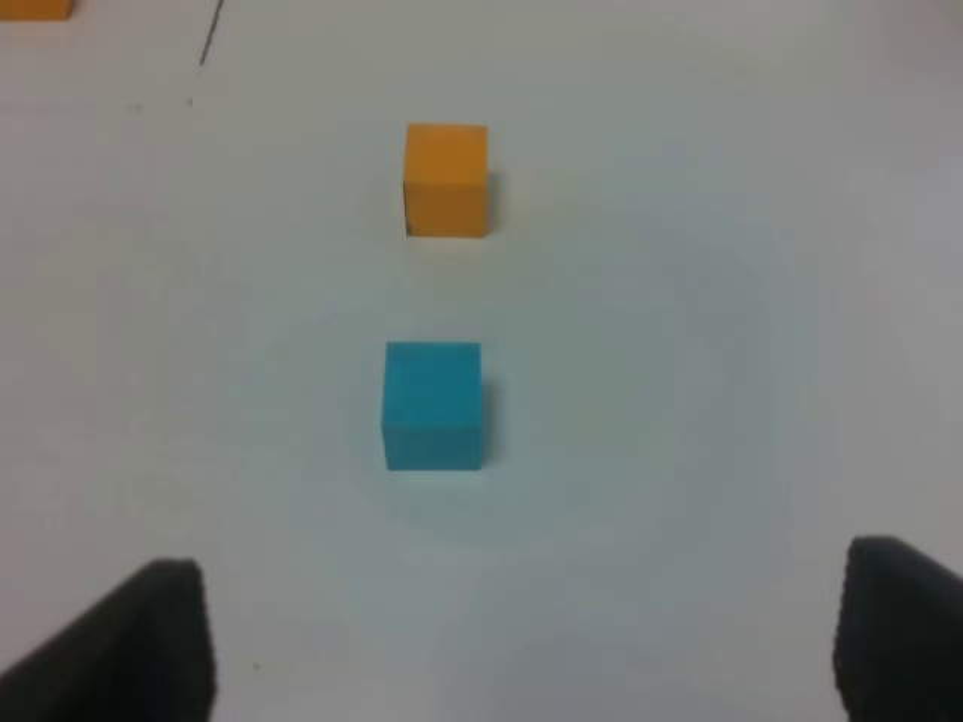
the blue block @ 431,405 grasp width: 4.1 centimeters
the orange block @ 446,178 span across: 4.2 centimeters
